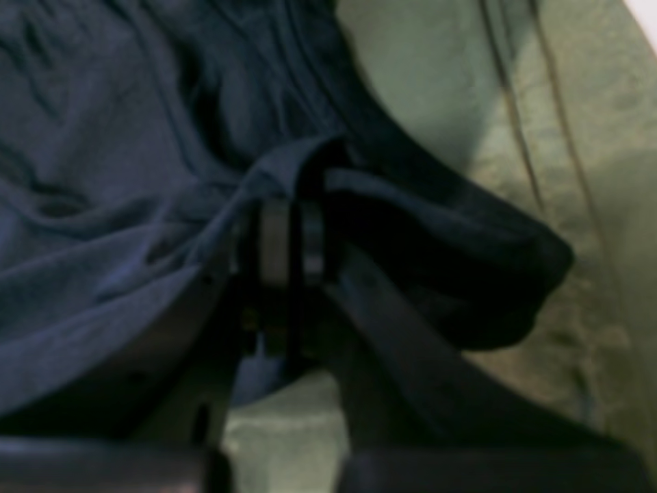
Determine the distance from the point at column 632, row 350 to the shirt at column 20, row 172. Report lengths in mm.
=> 275 mm
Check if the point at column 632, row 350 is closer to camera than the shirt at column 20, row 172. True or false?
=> true
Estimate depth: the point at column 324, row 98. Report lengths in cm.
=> 15.4 cm
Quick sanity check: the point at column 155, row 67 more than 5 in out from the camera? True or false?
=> true
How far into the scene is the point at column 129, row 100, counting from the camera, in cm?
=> 18.9 cm
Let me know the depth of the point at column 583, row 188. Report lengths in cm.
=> 12.8 cm
